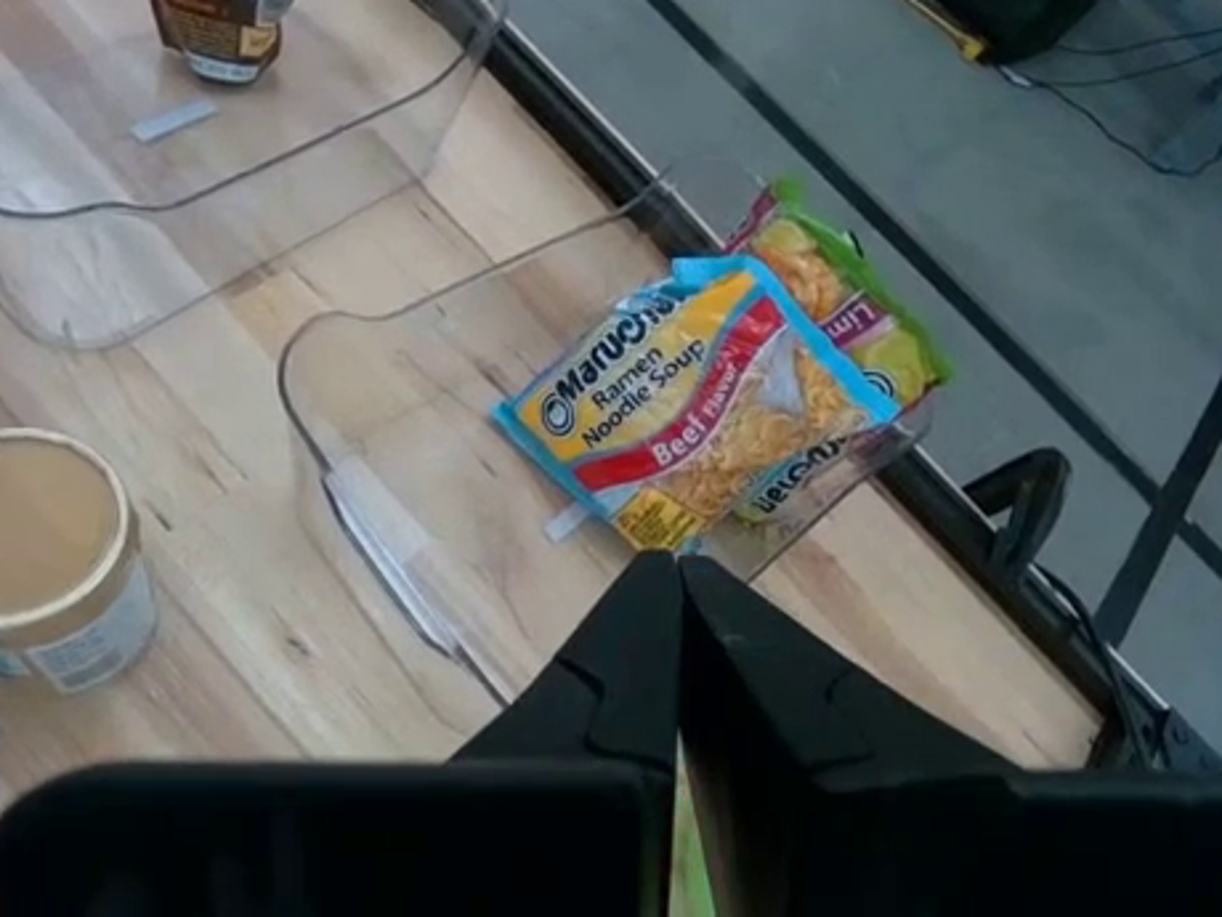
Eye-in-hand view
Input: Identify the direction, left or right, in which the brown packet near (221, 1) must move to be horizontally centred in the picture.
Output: right
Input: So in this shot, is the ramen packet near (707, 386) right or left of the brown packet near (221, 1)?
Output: right
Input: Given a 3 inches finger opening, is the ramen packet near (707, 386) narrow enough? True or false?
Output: false
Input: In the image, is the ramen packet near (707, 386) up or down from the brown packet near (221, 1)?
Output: down
